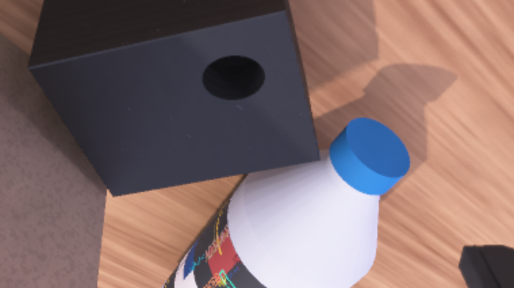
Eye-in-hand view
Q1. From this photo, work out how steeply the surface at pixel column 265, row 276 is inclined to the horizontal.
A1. Around 35 degrees.

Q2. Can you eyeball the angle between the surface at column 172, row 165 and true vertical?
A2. Around 90 degrees.

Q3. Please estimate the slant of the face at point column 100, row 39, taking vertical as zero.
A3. Around 0 degrees.

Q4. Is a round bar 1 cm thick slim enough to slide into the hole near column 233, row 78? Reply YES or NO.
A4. YES.

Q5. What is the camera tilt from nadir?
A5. Around 51 degrees.

